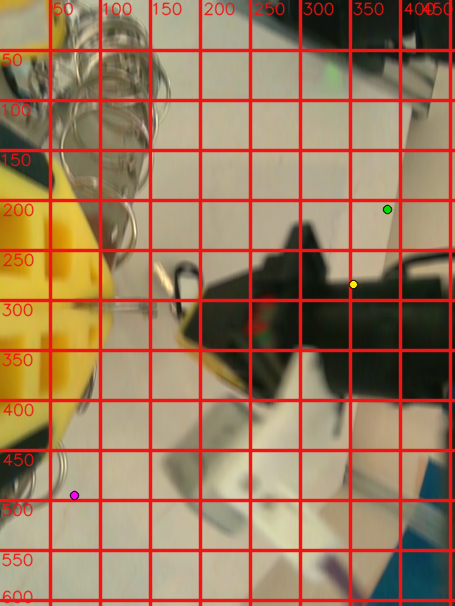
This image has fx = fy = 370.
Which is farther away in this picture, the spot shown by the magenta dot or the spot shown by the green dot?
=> The spot shown by the green dot
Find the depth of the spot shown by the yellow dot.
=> 17.2 cm
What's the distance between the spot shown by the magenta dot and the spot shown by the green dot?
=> 54.9 cm
